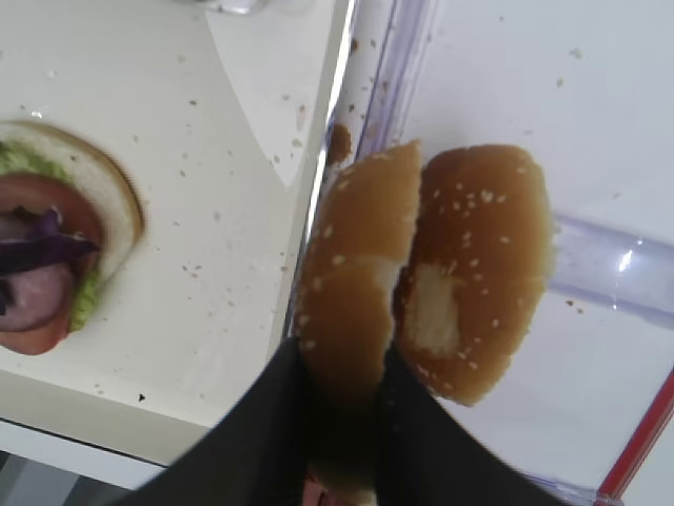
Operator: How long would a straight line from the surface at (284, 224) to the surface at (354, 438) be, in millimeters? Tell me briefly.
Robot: 143 mm or so.
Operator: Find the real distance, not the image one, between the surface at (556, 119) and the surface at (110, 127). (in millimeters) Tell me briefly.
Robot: About 190 mm.
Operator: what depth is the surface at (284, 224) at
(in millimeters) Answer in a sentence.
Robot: I'd estimate 238 mm.
